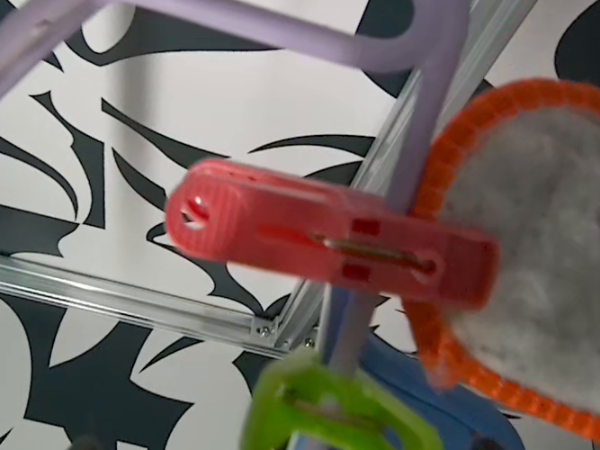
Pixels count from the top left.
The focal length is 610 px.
Query: Compared with the point at (x=131, y=248), is the point at (x=201, y=67) farther from the camera? Reply YES or NO.
Result: NO
Query: Is the point at (x=377, y=118) further away from the camera than the point at (x=540, y=26)? Reply YES or NO.
Result: YES
Query: Could you estimate how far the point at (x=129, y=437) is from the camera?
Result: Roughly 73.3 centimetres
Query: Give the depth of the point at (x=196, y=96) relative to the camera.
Result: Roughly 43.9 centimetres
Query: Is the camera more than 60 centimetres away from the point at (x=103, y=331)? Reply YES or NO.
Result: YES
Query: How far is it from the point at (x=540, y=26) over to the point at (x=377, y=118)?
Result: Roughly 12.8 centimetres
